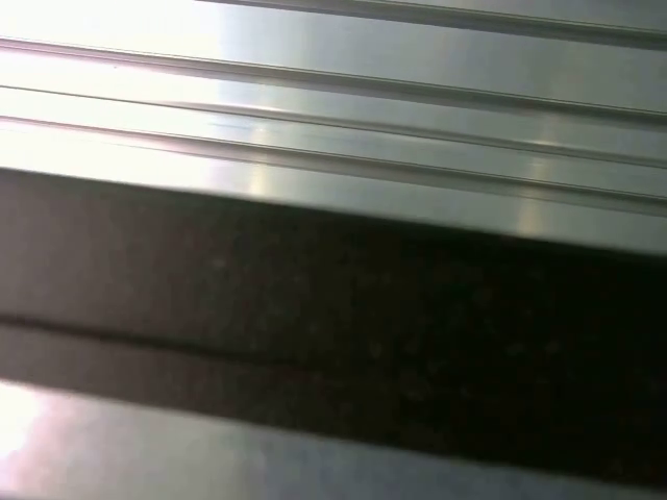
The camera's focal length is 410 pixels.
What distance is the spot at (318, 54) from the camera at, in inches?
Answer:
7.7 in
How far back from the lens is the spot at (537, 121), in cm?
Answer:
18.7 cm
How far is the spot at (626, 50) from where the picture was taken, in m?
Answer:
0.183 m
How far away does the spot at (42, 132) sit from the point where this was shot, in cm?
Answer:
20.3 cm
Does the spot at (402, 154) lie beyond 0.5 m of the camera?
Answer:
nope
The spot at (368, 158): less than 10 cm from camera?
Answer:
nope
